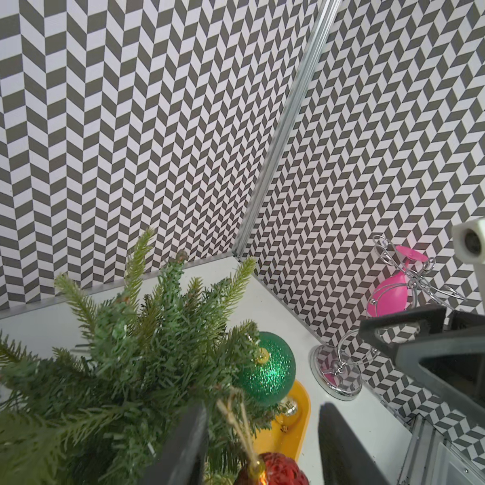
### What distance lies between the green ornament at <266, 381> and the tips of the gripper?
12.4 centimetres

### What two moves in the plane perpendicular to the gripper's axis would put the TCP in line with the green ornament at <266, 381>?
right by 1.5 centimetres, down by 8.8 centimetres

